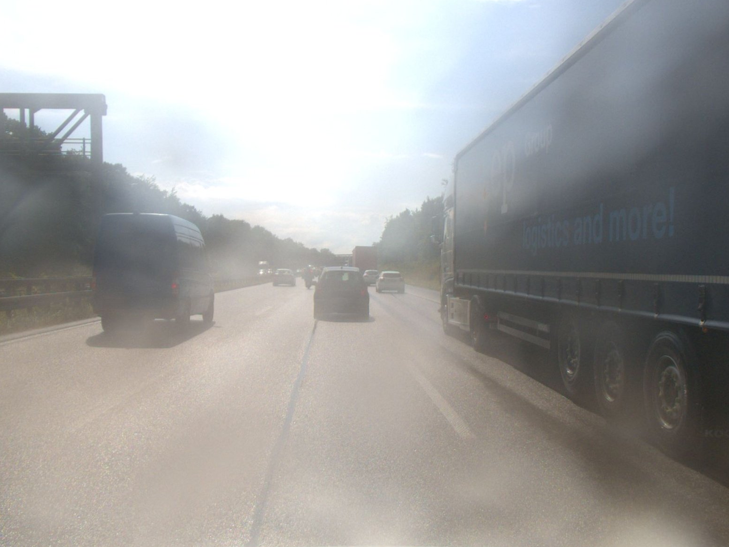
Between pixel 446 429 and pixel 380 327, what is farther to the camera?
pixel 380 327

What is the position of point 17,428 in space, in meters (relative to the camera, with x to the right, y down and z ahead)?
(-3.32, 1.41, 7.18)

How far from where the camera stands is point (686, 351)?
621 cm

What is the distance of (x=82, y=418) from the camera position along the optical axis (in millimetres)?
7692

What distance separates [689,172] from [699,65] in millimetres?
785

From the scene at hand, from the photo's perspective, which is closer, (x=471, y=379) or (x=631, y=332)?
(x=631, y=332)

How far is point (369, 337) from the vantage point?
1736 cm

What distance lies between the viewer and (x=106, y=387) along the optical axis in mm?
9700

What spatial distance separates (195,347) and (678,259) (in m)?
10.6

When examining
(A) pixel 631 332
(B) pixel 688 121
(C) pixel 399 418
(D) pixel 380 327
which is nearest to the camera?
(B) pixel 688 121

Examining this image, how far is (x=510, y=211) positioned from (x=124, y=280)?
8372 mm

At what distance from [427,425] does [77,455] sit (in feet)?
10.9

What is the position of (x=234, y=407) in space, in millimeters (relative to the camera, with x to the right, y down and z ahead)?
(-1465, 1435, 8482)

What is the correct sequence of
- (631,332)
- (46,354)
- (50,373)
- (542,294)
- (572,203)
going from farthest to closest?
(46,354) > (50,373) > (542,294) > (572,203) > (631,332)

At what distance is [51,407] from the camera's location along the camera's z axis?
26.4 feet

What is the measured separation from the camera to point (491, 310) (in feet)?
44.9

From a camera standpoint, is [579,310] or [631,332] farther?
[579,310]

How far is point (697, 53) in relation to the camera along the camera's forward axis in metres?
5.97

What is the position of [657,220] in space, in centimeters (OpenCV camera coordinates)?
(256, -44, 667)

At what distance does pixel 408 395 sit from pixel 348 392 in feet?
2.53

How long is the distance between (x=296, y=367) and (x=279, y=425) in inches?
175

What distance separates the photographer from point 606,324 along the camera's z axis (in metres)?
8.14

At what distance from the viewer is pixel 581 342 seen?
29.1 feet
